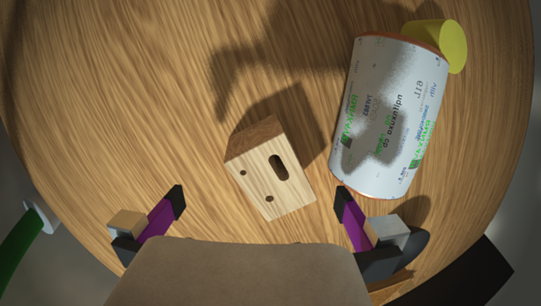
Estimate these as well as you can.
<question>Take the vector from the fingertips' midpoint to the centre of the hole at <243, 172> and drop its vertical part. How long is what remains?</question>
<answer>~1.0 cm.</answer>
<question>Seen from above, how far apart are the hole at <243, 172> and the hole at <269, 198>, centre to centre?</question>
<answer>~3.0 cm.</answer>
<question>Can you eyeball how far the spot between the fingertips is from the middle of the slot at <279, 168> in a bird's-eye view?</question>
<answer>~1.8 cm.</answer>
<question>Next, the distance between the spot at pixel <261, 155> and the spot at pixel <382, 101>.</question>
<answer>~8.2 cm.</answer>
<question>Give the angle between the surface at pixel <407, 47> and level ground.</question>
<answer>~36 degrees.</answer>
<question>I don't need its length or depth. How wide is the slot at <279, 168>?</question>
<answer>~0.8 cm.</answer>
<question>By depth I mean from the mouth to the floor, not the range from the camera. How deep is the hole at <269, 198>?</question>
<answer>~0.6 cm.</answer>
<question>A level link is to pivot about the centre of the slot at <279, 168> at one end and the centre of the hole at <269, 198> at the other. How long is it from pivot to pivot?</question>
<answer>~2.7 cm.</answer>
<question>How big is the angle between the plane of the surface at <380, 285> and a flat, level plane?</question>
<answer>~89 degrees.</answer>
